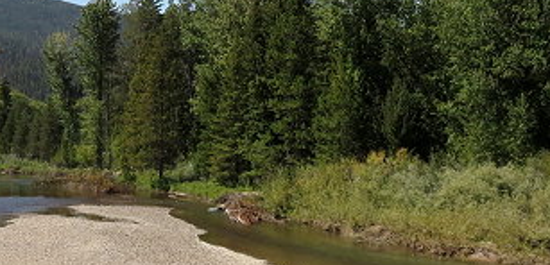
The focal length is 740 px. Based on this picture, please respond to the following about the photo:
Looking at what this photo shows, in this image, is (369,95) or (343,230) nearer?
(343,230)

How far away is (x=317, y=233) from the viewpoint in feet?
120

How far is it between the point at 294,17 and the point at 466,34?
37.8 ft

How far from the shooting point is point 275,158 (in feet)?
167

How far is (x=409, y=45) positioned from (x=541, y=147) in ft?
40.7

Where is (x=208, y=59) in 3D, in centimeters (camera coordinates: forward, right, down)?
(7035, -631, -690)

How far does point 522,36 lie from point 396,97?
869cm

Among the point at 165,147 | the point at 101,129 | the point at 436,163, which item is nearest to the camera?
the point at 436,163

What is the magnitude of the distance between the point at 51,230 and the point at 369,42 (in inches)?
1134

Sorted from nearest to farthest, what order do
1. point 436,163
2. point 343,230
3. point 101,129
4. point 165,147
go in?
1. point 343,230
2. point 436,163
3. point 165,147
4. point 101,129

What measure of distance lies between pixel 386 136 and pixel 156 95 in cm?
2215

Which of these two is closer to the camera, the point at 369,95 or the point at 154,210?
the point at 154,210

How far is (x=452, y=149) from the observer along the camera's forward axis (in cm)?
4852

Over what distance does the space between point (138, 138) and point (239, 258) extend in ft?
121

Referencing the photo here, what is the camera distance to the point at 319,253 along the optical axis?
29902 millimetres

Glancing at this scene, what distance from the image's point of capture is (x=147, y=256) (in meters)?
25.1

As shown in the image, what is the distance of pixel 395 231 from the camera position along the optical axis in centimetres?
3413

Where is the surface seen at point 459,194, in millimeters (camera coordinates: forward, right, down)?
(35956, 8903, 2977)

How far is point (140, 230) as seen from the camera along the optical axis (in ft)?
107

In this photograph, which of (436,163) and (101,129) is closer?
(436,163)

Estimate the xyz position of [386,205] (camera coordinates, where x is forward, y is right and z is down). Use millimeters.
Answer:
(38024, 5671, 3701)

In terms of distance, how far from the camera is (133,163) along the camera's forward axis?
64536mm

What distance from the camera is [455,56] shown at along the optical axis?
49227 millimetres
